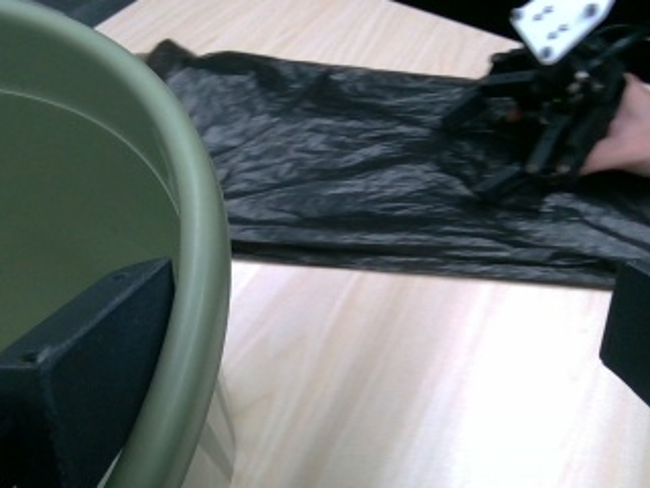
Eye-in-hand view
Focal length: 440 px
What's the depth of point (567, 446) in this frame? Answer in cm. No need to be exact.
Looks like 25 centimetres.
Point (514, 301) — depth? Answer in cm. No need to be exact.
It's roughly 30 centimetres from the lens.
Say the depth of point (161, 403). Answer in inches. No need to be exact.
Close to 3 inches.
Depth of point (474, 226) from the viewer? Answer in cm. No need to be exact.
The camera is 33 centimetres from point (474, 226).
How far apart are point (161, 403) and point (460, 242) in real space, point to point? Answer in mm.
My estimate is 279 millimetres.
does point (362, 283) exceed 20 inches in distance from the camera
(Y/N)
N
